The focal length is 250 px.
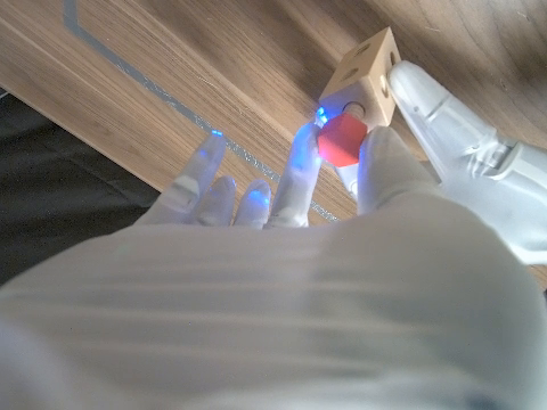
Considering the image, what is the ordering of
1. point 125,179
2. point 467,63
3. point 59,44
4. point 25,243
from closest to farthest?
1. point 467,63
2. point 59,44
3. point 25,243
4. point 125,179

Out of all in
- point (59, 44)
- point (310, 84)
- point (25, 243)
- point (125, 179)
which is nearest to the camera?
point (310, 84)

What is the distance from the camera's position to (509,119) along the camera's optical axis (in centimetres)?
27.8

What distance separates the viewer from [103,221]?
19.46 inches

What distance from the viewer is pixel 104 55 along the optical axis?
0.35m

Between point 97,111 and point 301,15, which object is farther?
point 97,111

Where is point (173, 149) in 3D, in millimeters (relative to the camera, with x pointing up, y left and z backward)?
(93, 184, -453)

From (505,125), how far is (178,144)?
0.43m

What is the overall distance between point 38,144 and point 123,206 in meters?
0.20

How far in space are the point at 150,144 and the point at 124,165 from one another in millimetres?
128

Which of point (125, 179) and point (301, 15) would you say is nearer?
point (301, 15)

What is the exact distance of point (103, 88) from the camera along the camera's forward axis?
1.299ft

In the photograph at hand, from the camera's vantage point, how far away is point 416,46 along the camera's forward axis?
254mm

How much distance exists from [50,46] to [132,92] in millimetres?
134

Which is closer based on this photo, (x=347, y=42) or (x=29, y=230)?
(x=347, y=42)

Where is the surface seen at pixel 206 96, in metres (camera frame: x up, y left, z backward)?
(0.140, 0.094, -0.353)

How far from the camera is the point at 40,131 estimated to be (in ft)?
1.60

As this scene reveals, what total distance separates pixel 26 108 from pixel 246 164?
484 millimetres

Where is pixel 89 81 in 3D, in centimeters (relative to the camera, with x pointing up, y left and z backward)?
(18.5, 29.9, -39.3)

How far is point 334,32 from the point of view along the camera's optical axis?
0.26 metres

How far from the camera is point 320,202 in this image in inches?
17.35

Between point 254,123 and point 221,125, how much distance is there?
0.180 ft

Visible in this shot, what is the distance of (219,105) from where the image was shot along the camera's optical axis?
358mm
